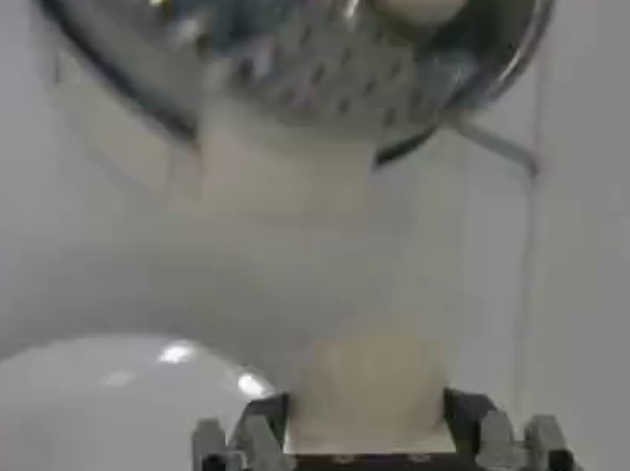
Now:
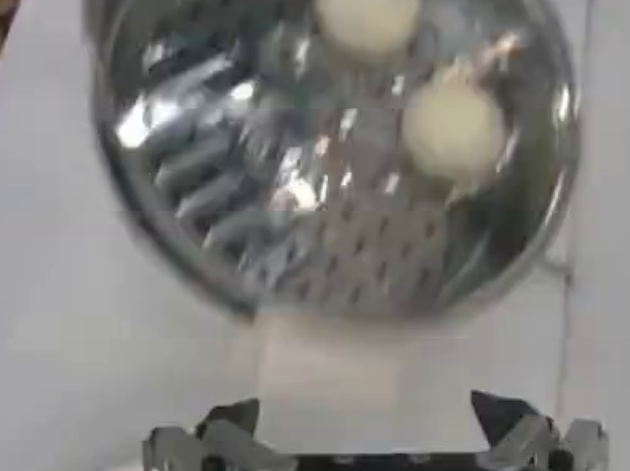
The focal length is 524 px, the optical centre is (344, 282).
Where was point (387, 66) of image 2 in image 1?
out of view
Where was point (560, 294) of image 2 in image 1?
[524, 184]
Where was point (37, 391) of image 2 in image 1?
out of view
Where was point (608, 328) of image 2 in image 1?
[573, 213]
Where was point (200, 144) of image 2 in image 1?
out of view
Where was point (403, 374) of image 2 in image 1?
[365, 258]
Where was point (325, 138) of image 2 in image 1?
out of view
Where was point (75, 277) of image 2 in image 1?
out of view
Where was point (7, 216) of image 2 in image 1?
out of view
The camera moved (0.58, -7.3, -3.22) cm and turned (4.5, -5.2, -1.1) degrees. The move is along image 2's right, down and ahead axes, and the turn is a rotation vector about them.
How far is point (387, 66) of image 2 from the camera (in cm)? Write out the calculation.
In image 1: out of view, so can't triangulate
Depth by eye ≈ 37.1 cm
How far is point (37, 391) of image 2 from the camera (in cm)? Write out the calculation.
In image 1: out of view, so can't triangulate
Depth by eye ≈ 39.0 cm
